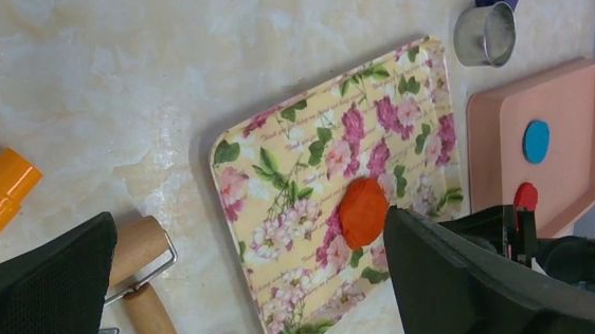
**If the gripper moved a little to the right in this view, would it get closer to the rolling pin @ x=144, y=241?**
no

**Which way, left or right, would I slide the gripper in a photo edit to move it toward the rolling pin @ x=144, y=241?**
left

